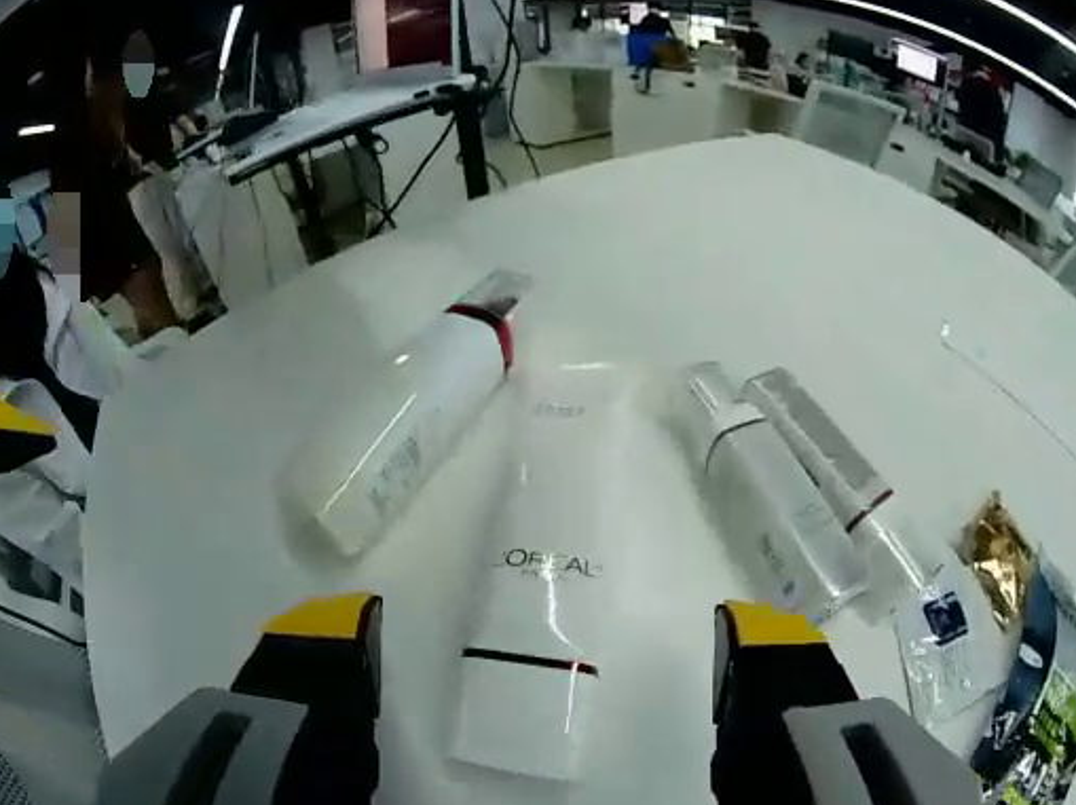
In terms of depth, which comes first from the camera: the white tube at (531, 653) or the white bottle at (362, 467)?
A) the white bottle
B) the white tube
B
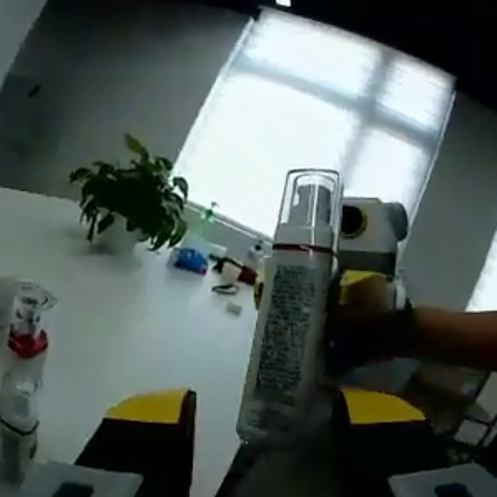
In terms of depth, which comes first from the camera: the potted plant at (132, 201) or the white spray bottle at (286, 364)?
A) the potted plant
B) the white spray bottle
B
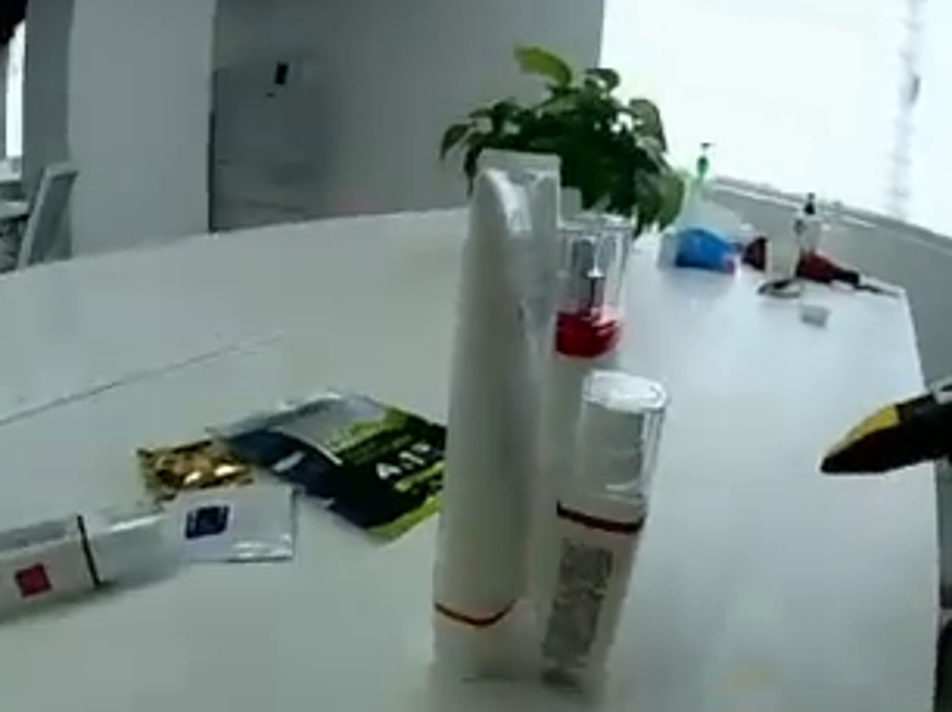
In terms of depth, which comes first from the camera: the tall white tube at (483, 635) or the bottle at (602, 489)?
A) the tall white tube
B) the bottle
B
